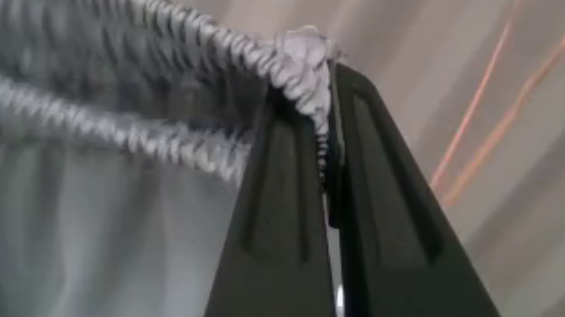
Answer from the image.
| pixel column 499, row 278 camera depth | 1148 mm |
| pixel column 228, row 18 → pixel column 535, row 137 length | 717 mm |
| dist pixel column 546, row 296 to pixel column 461, row 107 | 382 mm |
| range pixel column 520, row 58 to pixel column 549, row 53 | 65 mm |
| pixel column 228, row 18 vs pixel column 461, row 107 depth delta | 260 mm |
| pixel column 549, row 53 z-depth | 942 mm |
| pixel column 546, row 296 camera range | 1106 mm |
